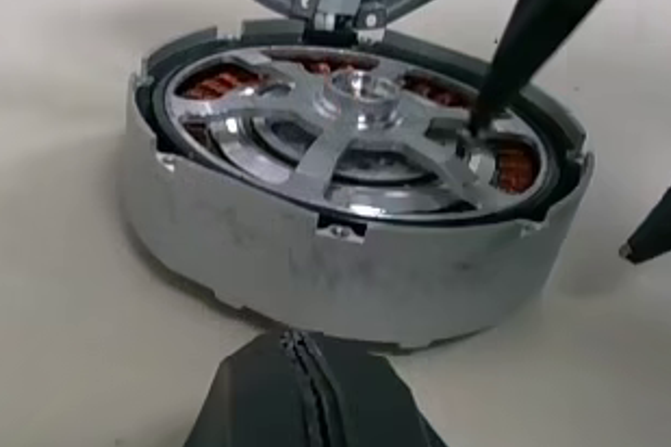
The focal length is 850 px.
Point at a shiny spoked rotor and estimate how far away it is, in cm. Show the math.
Position in the image: (346, 133)
Opposite edges: (160, 117), (551, 150)
Apparent size = √((551 − 160)² + (150 − 117)²) = 392 px
Physical size ≈ 8.3 cm
Distance from the camera = focal length × physical size ÷ apparent size = 850 × 8.3 ÷ 392 = 18.0 cm
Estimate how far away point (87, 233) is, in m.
0.187
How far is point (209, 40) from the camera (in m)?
0.196
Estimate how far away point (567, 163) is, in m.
0.180
